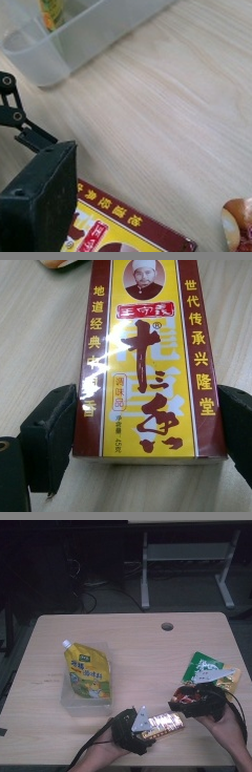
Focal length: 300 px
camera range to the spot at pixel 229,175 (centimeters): 19
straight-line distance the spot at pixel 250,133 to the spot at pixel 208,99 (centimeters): 4
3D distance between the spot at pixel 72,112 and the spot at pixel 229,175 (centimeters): 14
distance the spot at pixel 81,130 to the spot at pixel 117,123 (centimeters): 3
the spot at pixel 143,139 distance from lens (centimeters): 22
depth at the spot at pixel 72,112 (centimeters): 26
